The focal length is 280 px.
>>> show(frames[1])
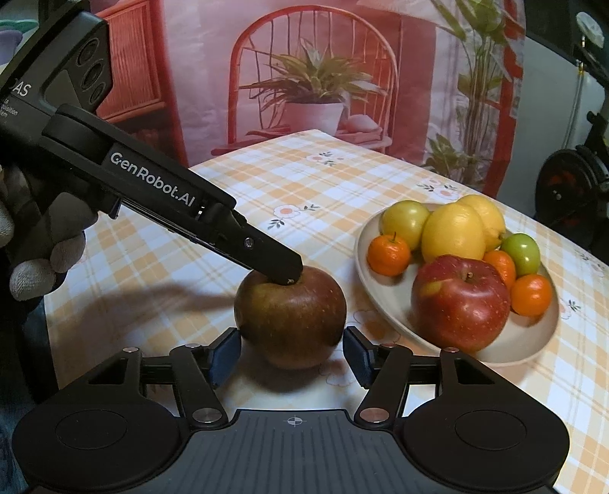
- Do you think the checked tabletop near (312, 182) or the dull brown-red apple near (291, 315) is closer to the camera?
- the dull brown-red apple
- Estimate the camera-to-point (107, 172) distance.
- 0.075 meters
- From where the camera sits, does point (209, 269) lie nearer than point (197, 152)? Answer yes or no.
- yes
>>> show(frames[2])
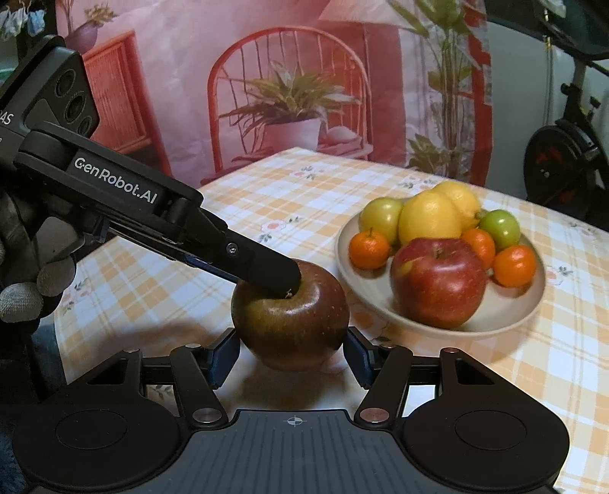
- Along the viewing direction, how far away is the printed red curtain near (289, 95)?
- 0.590 meters
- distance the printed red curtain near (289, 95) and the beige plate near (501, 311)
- 0.629 meters
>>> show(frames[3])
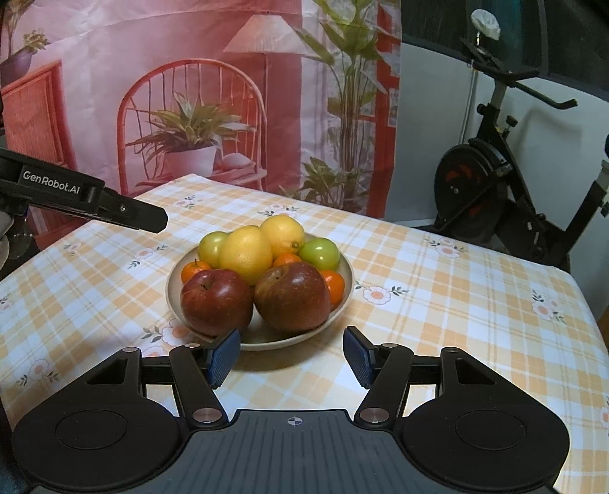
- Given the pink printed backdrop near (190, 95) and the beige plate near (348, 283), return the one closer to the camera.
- the beige plate
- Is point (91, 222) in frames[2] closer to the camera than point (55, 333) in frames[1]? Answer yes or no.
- yes
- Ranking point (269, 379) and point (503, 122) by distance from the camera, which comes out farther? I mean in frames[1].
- point (503, 122)
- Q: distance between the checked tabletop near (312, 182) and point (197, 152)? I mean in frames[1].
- 0.390 meters
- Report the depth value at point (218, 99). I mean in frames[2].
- 0.561 meters
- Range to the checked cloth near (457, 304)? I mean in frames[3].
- 0.282 meters
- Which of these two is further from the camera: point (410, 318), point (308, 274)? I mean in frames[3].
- point (410, 318)
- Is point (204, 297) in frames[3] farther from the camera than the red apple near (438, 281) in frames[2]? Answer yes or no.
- yes
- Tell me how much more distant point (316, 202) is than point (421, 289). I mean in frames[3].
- 0.633 meters
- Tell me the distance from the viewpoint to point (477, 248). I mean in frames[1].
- 0.184 meters
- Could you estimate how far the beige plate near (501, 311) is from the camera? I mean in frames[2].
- 0.176 meters
